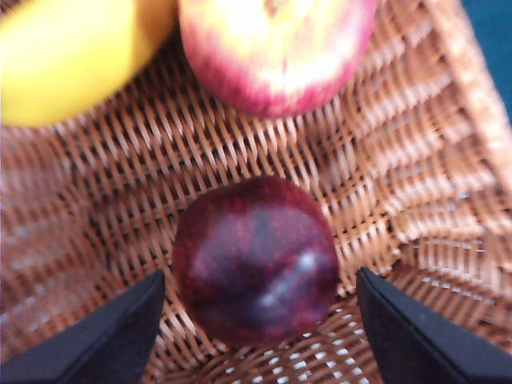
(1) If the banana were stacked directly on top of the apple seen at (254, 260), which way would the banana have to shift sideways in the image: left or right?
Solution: right
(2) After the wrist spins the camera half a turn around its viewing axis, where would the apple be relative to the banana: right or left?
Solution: left
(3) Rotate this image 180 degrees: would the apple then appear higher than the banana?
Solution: yes
